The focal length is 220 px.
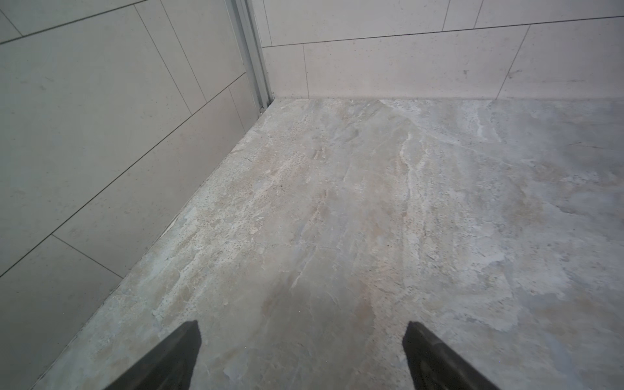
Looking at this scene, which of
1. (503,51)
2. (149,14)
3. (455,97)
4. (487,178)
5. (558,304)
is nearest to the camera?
(558,304)

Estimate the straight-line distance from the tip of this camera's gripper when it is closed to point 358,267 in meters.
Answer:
0.10

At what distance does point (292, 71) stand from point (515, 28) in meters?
0.32

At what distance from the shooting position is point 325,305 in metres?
0.17

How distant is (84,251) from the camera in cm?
21.6

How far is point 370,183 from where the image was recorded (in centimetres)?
24.0

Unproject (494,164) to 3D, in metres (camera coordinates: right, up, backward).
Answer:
(0.204, 0.042, -0.230)

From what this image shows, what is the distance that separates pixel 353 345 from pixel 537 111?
0.36m

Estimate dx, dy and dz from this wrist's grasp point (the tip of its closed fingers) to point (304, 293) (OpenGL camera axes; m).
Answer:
(0.003, -0.015, -0.082)

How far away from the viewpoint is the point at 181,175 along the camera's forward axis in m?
0.30

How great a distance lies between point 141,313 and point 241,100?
1.106 ft

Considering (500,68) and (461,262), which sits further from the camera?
(500,68)

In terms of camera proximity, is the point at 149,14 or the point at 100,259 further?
the point at 149,14

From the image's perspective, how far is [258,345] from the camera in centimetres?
15.8

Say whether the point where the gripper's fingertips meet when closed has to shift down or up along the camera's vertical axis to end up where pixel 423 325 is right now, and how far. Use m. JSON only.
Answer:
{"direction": "down", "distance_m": 0.022}

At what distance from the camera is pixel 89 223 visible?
0.720 feet

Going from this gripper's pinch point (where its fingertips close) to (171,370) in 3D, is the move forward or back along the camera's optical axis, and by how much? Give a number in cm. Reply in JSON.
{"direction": "back", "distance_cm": 2.5}

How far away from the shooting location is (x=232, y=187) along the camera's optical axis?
10.96 inches

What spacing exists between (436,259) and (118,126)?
0.33 m

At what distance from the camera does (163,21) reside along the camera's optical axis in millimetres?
264

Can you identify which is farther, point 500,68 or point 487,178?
point 500,68

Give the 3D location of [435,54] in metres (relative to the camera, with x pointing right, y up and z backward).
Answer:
(0.196, 0.209, -0.319)

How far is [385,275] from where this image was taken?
0.572ft

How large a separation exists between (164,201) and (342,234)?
0.755ft

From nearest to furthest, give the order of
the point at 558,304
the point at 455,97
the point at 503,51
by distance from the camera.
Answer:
1. the point at 558,304
2. the point at 503,51
3. the point at 455,97

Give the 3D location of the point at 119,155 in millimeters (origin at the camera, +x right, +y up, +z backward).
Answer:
(-199, 53, -237)

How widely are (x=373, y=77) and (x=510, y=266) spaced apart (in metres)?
0.32
